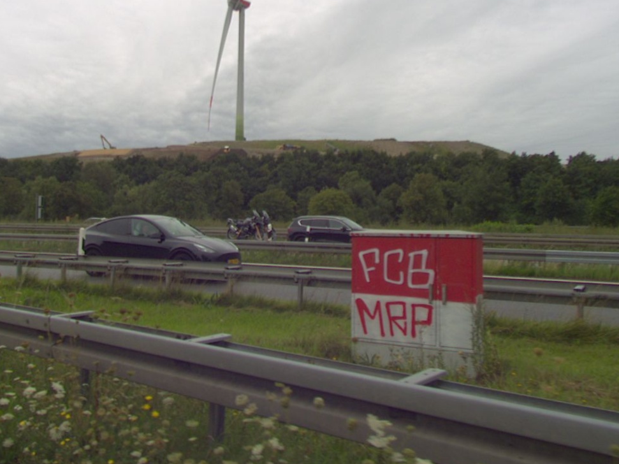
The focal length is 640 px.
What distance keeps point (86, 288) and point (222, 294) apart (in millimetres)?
2815

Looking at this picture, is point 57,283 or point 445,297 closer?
point 445,297

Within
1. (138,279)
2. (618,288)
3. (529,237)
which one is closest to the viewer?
(618,288)

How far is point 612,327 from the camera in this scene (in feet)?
29.1

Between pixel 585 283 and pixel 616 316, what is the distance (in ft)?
2.52

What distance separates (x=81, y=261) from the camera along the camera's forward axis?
12.9 metres

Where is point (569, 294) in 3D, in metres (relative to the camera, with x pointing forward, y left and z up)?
(8.89, -3.32, -0.78)

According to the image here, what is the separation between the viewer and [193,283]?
11.2 metres

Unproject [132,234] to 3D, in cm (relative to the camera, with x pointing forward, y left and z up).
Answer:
(1754, 502, -7)

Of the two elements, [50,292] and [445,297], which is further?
[50,292]

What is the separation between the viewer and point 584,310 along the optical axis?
879 centimetres

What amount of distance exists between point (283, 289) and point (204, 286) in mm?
1484

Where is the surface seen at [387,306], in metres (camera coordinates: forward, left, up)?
(12.27, -1.40, -1.35)

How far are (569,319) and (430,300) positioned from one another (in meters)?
2.77

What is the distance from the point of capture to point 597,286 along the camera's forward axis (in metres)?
9.20

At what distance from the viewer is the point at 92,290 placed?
483 inches

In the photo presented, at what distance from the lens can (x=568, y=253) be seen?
3199 centimetres

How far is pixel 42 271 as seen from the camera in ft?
41.8

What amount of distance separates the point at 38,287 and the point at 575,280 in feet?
32.2

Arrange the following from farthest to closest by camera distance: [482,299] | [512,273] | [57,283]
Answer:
[512,273]
[57,283]
[482,299]

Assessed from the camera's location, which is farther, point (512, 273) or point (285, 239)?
point (285, 239)

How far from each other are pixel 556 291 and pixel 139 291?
271 inches

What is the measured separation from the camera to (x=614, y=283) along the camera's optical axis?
9.19 metres
